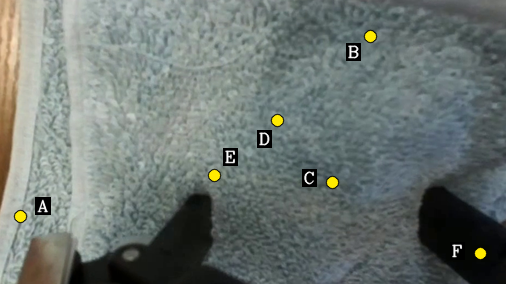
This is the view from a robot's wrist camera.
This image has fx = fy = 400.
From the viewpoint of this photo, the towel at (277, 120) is 13.8 cm away.
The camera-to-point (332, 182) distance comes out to 14.6 cm.
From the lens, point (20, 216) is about 14.8 cm away.
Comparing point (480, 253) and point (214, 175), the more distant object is point (214, 175).
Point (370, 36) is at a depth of 13.3 cm.
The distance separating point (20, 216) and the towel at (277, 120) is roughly 10.2 cm.
